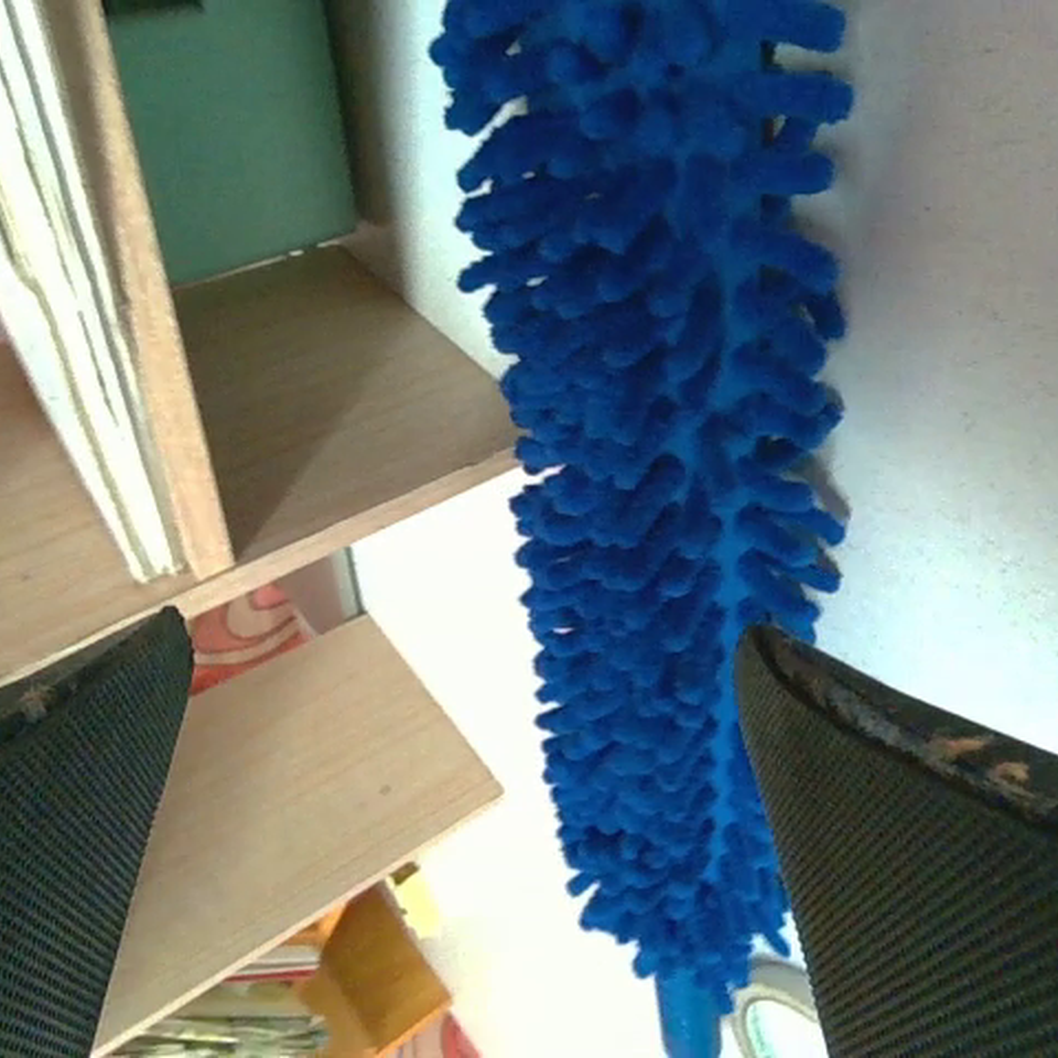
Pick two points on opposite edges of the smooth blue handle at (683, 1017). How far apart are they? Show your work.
True size ≈ 2.2 cm
Opposite edges: (660, 1017), (717, 1017)
Apparent size = 717 - 660 = 57 px
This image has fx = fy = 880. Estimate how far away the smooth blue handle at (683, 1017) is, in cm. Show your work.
Distance from the camera = focal length · true size / apparent size = 880 · 2.2 / 57 = 34.0 cm
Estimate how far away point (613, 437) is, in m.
0.193
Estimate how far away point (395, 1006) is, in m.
0.845
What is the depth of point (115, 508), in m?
0.219
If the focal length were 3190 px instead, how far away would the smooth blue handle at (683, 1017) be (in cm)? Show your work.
Distance from the camera = focal length · true size / apparent size = 3190 · 2.2 / 57 = 123.1 cm
